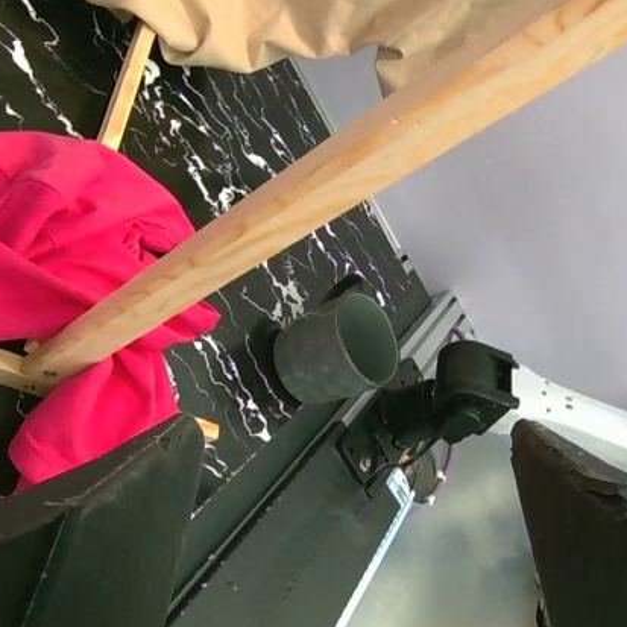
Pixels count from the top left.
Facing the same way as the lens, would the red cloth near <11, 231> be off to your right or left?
Left.

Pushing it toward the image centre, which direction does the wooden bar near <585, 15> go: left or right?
Left.

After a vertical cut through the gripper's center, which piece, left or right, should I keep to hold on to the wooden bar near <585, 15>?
Right.

